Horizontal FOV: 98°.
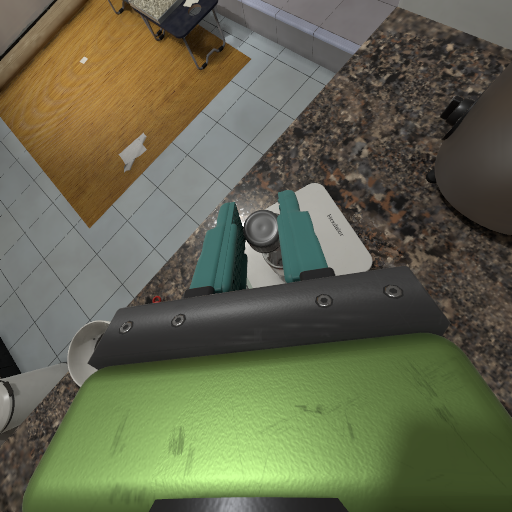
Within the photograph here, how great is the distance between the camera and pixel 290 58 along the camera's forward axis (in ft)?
5.12

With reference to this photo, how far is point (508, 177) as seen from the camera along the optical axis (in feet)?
0.80

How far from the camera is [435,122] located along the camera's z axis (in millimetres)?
375

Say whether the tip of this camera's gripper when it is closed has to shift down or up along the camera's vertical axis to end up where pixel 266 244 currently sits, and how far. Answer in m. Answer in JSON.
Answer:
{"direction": "down", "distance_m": 0.020}

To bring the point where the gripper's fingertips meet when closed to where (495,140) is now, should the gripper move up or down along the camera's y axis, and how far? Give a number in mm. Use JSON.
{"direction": "up", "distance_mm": 97}

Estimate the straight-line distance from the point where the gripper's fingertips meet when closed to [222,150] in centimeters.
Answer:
154.7

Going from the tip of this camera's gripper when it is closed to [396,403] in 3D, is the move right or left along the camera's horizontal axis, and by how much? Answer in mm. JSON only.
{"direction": "right", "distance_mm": 22}

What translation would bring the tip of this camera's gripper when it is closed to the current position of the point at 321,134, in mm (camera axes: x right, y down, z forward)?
(118, -196, 257)

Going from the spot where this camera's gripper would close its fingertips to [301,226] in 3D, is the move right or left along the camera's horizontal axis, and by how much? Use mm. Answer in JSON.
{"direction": "right", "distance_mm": 19}

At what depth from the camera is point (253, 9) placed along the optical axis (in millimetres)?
1522

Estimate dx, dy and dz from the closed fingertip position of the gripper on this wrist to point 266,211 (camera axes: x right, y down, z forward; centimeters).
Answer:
(0.4, -0.2, -0.3)

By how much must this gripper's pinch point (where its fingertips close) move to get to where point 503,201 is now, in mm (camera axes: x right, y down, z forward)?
(293, -37, 115)

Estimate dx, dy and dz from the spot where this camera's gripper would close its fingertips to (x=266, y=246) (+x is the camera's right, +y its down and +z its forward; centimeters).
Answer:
(0.4, 2.2, -0.6)

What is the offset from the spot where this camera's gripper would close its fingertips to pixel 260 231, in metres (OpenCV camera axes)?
(0.000, 0.012, -0.005)

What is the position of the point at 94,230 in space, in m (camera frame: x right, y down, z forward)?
(-1.150, -0.182, 1.578)

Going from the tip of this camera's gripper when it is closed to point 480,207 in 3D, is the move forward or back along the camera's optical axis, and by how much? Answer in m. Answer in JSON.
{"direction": "forward", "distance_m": 0.142}

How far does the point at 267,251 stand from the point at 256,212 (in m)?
0.03

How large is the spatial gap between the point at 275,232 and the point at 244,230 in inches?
0.82

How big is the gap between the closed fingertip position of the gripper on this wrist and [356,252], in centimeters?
24.3

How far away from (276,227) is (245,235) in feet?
0.07
